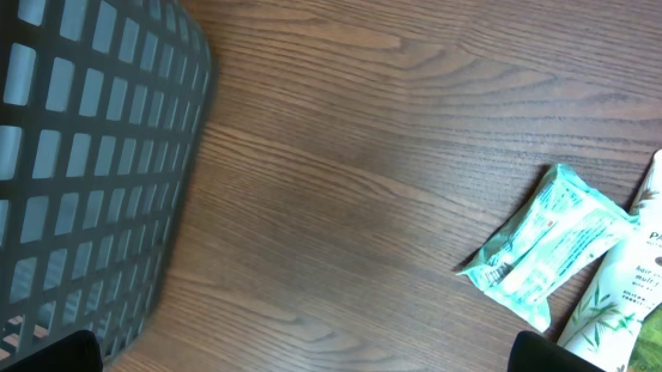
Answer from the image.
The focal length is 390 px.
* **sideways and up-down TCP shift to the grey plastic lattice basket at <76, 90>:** Left: 4.6 inches and up: 1.7 inches
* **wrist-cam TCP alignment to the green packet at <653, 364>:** Right: 11.0 inches and down: 6.5 inches
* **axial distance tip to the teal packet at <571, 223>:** 7.9 inches
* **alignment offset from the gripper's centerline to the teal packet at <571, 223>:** Right: 8.5 inches and down: 2.6 inches
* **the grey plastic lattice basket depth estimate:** 8.0 inches
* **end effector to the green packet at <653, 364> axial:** 6.0 inches
